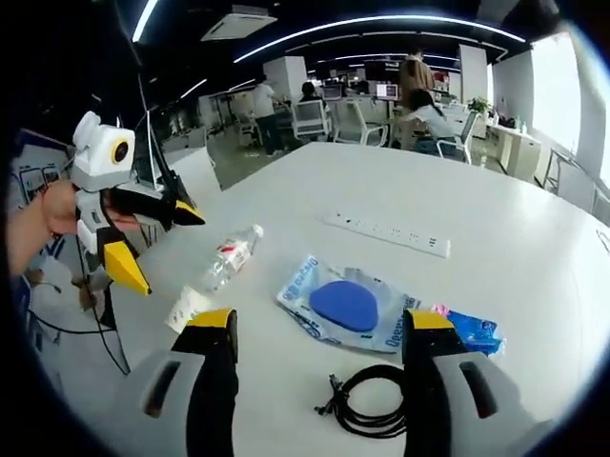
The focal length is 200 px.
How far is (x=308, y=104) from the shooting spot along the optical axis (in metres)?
2.457

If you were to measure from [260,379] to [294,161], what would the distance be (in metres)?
0.808

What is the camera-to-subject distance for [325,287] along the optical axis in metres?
0.315

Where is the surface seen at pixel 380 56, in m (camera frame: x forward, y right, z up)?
(3.421, 1.571, 3.992)

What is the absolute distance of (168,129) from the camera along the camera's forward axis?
354.4 centimetres

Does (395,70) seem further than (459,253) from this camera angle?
Yes

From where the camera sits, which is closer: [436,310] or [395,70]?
[436,310]

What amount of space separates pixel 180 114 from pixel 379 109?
4582 millimetres

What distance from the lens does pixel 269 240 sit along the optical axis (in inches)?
17.72

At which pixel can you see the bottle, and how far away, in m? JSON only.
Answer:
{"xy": [228, 259], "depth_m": 0.349}

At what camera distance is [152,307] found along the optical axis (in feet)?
1.016

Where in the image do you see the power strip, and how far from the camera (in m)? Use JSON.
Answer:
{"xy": [390, 231], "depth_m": 0.415}

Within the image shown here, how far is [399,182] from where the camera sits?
1.926 ft

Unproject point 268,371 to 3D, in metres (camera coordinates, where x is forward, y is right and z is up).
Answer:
(0.218, -0.066, -0.211)

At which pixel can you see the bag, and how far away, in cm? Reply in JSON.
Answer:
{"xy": [301, 286], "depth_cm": 32.2}

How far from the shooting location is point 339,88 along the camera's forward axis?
2.818 meters

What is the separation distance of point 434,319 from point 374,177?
1.965ft

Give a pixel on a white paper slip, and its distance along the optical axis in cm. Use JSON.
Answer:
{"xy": [186, 307], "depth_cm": 25.2}

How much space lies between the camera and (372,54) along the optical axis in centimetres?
351.8

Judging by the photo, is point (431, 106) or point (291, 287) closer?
point (291, 287)

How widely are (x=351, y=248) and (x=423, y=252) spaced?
0.148 metres
